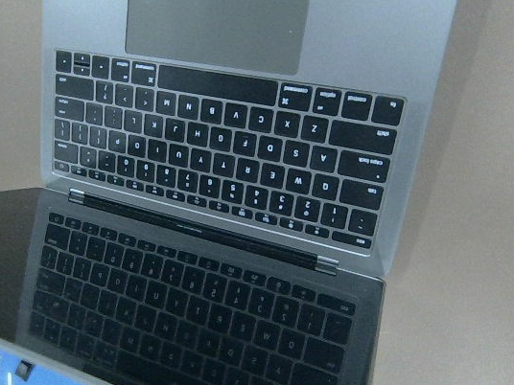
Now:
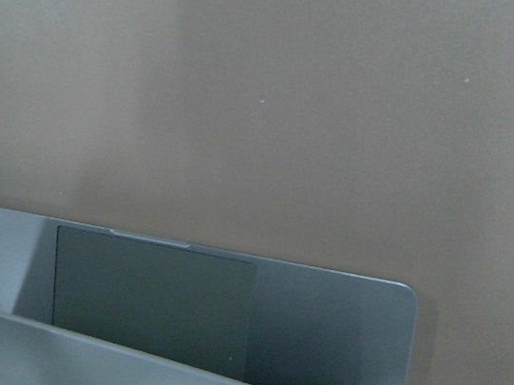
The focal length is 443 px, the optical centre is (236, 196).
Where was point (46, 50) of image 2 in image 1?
out of view
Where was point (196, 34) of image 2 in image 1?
out of view
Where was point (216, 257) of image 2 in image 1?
out of view
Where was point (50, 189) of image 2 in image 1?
out of view
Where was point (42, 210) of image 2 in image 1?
out of view
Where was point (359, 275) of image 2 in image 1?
out of view
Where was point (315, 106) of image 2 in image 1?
out of view
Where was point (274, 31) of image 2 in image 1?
out of view
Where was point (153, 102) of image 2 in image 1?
out of view
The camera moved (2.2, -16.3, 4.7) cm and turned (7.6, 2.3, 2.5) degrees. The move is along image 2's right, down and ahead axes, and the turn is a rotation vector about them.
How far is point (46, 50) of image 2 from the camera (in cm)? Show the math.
Match in image 1: out of view, so can't triangulate
Estimated depth ~ 29.2 cm
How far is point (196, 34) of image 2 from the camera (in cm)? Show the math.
Match in image 1: out of view, so can't triangulate
Estimated depth ~ 25.6 cm
